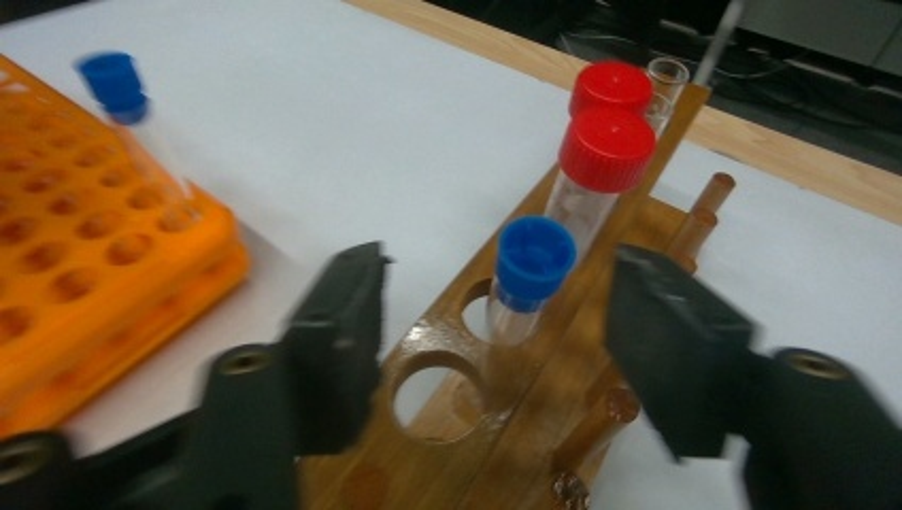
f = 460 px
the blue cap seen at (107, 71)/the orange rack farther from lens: The orange rack
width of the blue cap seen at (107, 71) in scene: 1.5 cm
